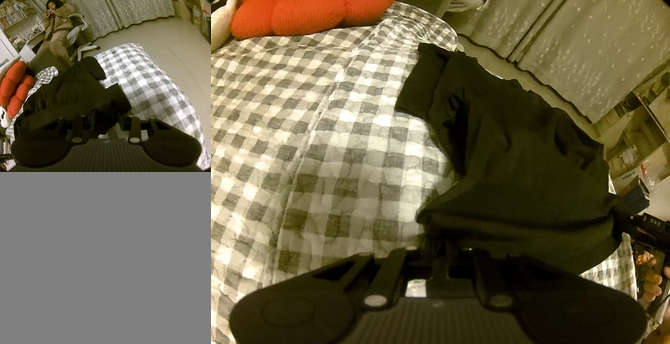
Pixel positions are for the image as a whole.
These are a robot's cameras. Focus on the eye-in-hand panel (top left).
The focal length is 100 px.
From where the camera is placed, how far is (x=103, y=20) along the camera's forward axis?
4.402 feet

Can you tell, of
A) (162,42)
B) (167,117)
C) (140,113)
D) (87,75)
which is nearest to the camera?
(167,117)

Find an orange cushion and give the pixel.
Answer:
(14, 86)

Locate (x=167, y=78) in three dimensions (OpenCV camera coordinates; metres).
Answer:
(0.130, -0.020, 0.177)

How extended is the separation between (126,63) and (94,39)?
5.198 feet

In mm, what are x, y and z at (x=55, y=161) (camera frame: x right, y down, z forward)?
(-26, 37, 34)

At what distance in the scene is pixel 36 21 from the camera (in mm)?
1173

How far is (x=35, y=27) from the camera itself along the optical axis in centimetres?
116.4

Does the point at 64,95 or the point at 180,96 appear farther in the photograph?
the point at 64,95

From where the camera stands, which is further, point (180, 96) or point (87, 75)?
point (87, 75)

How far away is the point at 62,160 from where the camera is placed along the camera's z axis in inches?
1.42

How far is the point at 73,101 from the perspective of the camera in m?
0.208

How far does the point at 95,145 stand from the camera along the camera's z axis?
0.167 ft

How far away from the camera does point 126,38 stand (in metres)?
1.202

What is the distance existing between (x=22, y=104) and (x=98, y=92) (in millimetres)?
558

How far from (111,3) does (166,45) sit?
1.061 metres

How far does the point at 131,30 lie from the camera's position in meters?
1.333

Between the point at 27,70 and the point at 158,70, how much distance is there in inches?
30.55
